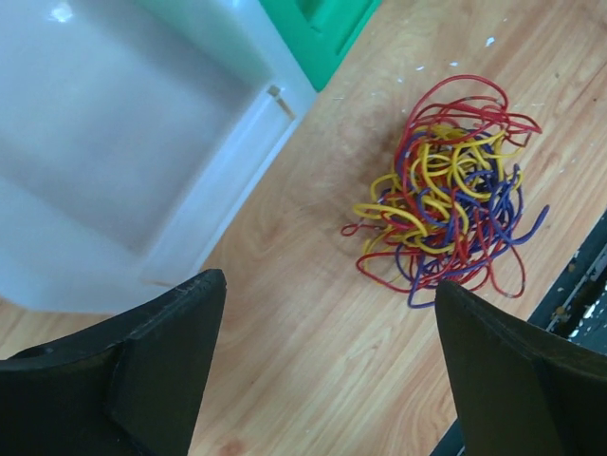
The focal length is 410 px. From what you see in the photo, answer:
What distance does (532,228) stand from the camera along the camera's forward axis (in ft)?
0.81

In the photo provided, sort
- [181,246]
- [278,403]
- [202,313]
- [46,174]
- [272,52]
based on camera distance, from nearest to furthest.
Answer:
1. [202,313]
2. [272,52]
3. [181,246]
4. [46,174]
5. [278,403]

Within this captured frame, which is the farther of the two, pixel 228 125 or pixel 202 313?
pixel 228 125

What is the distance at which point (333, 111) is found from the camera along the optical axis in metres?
0.22

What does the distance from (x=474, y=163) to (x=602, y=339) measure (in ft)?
0.63

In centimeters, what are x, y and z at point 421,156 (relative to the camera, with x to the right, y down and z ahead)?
(5.4, -3.3, 18.4)

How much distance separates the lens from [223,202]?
0.17 m

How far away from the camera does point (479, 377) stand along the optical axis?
0.10m

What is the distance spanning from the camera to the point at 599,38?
0.24 metres

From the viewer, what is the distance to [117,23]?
19.1 centimetres

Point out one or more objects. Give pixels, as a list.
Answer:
- cables (448,195)

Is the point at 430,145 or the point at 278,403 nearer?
the point at 430,145

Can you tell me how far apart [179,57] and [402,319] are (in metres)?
0.18

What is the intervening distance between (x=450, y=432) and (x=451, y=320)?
0.596 feet

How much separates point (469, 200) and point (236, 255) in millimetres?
119

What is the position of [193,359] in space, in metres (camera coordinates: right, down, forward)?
(-0.032, 0.038, 0.120)

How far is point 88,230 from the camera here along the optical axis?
0.648 ft

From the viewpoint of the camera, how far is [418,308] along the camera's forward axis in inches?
9.54
